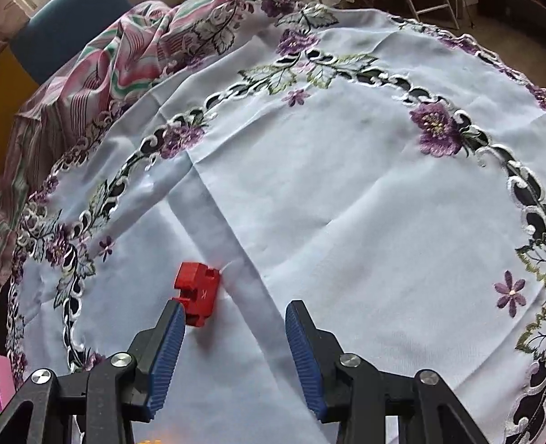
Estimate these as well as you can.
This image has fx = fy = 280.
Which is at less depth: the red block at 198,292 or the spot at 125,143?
the red block at 198,292
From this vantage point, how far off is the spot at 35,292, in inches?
11.0 inches
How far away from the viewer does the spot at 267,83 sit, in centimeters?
30.5 centimeters
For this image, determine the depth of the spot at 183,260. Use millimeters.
227 millimeters
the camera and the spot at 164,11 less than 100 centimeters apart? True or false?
true
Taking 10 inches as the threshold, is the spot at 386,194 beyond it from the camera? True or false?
false
